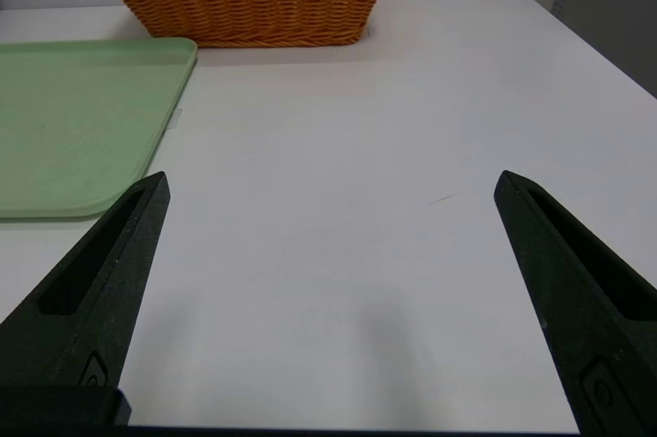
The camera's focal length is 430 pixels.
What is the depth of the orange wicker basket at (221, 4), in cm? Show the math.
True size ≈ 24.4 cm
Edge pixels: (127, 5), (372, 5)
Size in pixels = 372 - 127 = 245 px
Depth = focal length * true size / size in pixels = 430 * 24.4 / 245 = 42.8 cm
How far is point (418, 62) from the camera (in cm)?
41.9
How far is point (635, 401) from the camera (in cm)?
6.4
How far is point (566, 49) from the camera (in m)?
0.43
